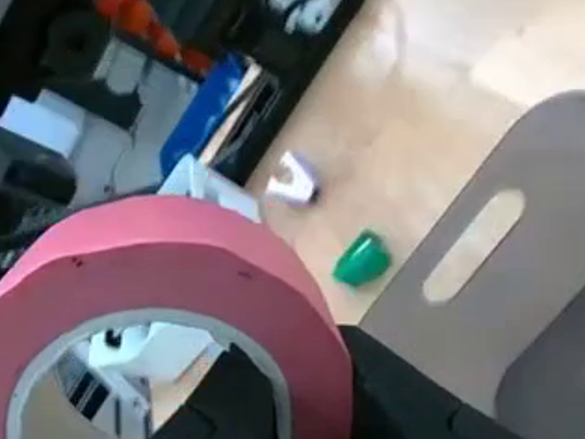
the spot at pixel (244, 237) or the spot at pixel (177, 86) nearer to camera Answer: spot at pixel (244, 237)
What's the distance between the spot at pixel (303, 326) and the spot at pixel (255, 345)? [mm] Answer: 7
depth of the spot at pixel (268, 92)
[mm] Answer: 635
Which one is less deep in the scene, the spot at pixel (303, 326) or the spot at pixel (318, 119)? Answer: spot at pixel (303, 326)
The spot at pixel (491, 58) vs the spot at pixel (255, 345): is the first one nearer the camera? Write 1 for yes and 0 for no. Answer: 0
